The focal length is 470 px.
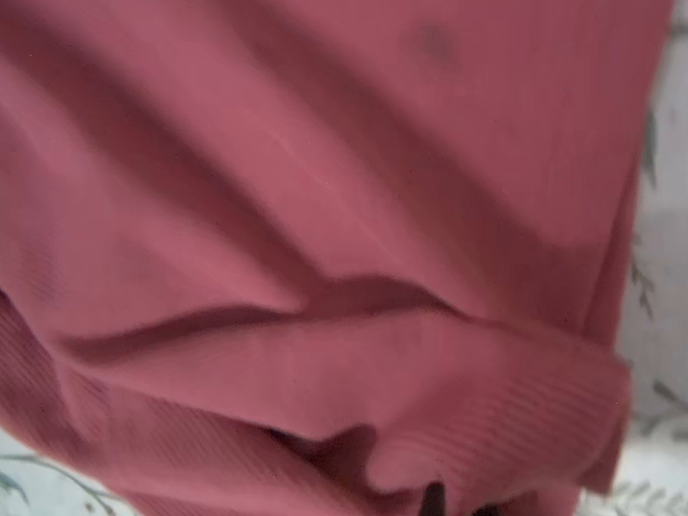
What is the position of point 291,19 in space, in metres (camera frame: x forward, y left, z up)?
(0.111, 0.011, 0.051)

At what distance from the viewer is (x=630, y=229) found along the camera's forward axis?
0.093 m

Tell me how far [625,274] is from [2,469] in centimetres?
23.9

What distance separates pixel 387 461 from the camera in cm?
11.3

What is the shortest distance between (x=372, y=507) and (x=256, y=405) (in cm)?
4.0

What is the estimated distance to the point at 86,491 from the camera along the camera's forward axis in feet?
0.654

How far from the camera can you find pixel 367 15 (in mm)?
104

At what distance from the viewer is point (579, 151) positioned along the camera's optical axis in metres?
0.094

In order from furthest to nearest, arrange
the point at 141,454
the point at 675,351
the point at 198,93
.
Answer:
the point at 141,454
the point at 198,93
the point at 675,351

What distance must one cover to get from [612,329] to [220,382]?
10.0 cm

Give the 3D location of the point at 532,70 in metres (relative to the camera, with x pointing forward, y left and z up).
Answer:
(0.095, -0.042, 0.039)

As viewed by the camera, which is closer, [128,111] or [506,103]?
[506,103]

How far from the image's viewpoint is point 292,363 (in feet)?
0.405

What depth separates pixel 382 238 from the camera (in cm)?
11.0

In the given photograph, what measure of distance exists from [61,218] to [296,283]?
0.227 ft

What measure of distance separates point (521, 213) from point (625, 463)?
0.065 metres

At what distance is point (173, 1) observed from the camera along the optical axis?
119 millimetres

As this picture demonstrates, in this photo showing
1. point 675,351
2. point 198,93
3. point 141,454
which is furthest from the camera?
point 141,454

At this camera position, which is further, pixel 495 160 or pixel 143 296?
pixel 143 296

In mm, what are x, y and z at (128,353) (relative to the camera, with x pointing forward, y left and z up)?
(144, 55, -24)

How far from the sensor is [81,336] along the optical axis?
0.150 metres

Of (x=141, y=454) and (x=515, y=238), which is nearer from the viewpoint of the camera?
(x=515, y=238)
